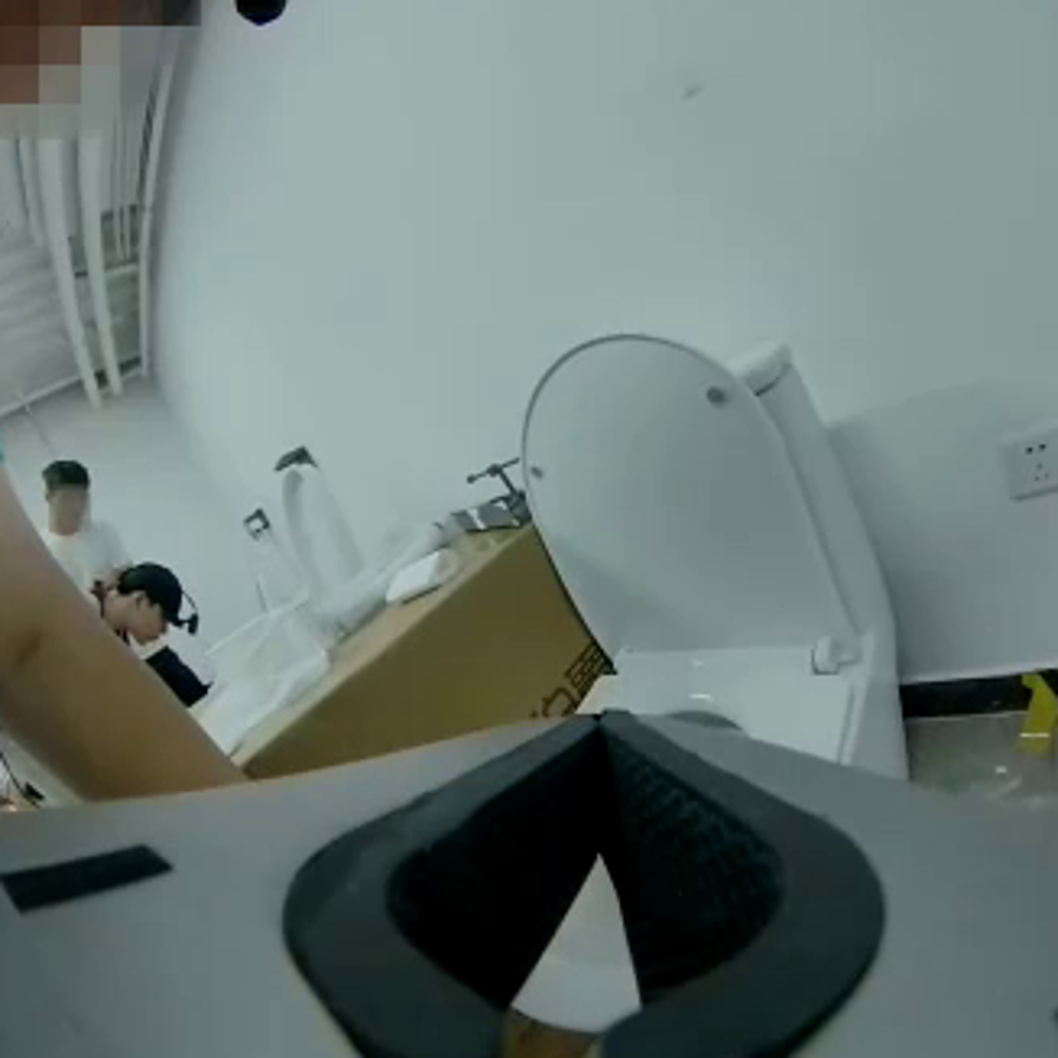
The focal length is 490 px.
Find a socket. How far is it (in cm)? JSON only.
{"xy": [1036, 455], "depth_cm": 48.4}
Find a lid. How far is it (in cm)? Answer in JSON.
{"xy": [676, 530], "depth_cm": 53.7}
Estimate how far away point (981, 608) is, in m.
0.60
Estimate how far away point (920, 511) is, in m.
0.60
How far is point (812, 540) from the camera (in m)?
0.45
